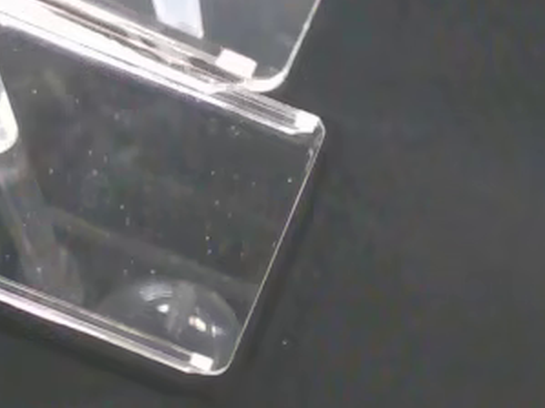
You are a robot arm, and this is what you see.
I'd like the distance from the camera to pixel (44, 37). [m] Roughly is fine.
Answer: 0.38 metres
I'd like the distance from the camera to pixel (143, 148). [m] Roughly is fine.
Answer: 0.37 metres
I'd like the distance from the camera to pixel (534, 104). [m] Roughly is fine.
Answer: 0.39 metres
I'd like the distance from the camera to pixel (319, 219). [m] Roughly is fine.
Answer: 0.37 metres
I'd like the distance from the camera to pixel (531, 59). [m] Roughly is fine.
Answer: 0.39 metres
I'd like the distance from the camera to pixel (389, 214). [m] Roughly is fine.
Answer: 0.37 metres
